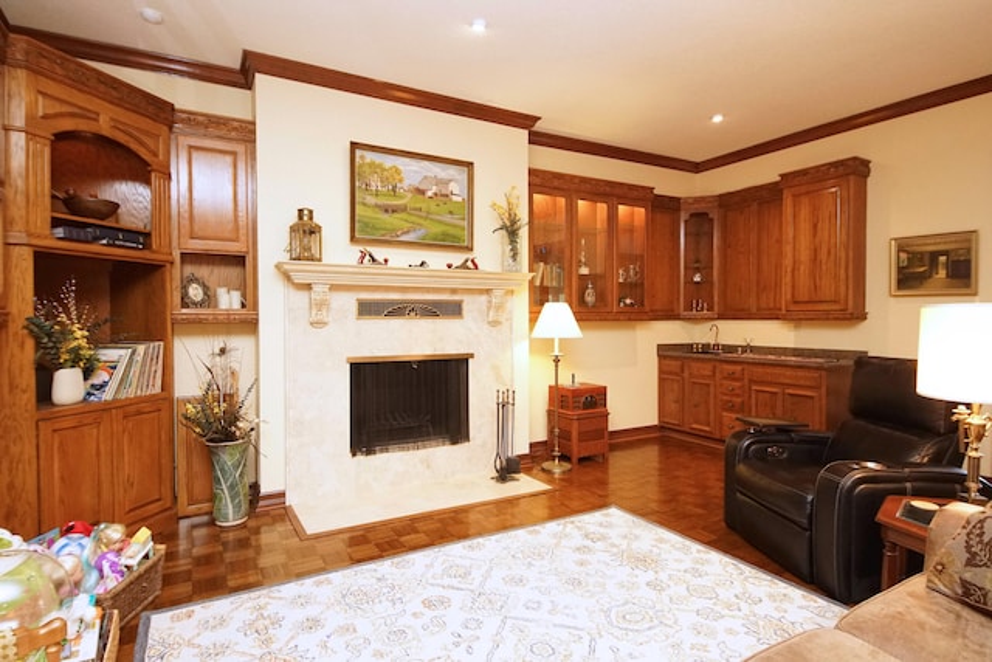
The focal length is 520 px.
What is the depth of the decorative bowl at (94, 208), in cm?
296.7
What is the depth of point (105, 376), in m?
2.953
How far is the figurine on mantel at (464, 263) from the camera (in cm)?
416.8
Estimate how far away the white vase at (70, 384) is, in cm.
272.1
